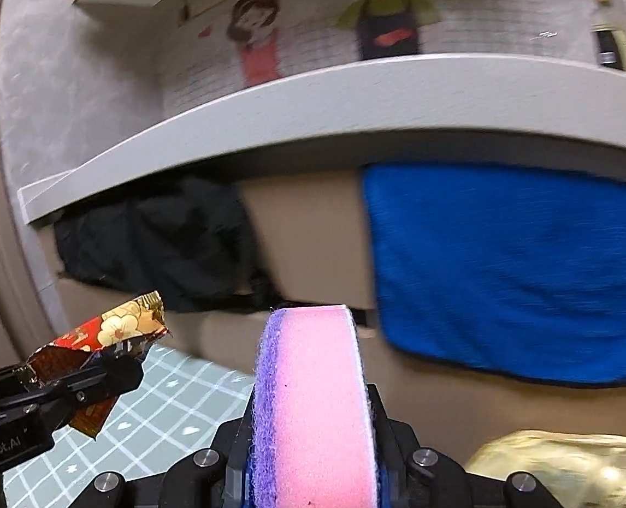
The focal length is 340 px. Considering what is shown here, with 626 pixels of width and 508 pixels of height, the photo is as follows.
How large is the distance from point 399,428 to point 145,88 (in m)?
1.311

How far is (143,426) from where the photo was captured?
1.128 feet

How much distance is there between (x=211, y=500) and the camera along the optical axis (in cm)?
5.8

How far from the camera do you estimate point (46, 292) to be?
0.753 meters

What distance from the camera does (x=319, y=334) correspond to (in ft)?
0.297

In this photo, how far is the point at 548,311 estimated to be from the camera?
0.696ft

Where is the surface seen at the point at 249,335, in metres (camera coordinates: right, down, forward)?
(-0.079, 0.100, 0.401)

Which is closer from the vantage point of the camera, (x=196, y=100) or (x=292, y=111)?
(x=292, y=111)

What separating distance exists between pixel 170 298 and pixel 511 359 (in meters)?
0.407

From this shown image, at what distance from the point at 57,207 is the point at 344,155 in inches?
23.82

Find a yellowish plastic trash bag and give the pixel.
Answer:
(605, 506)

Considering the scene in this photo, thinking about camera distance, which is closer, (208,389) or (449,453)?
(449,453)

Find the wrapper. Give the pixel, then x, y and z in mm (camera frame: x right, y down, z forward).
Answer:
[102,329], at (-108, 35, 145)

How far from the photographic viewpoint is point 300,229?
0.313 meters

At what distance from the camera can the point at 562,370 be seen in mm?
214

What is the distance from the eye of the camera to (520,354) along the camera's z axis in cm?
23.1

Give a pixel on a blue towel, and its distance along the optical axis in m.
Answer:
[545,276], 0.207 m

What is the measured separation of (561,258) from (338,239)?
0.615 feet

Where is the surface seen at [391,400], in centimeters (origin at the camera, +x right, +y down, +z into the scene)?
(8.5, 15.4, 32.6)

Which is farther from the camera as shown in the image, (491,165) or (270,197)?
(270,197)
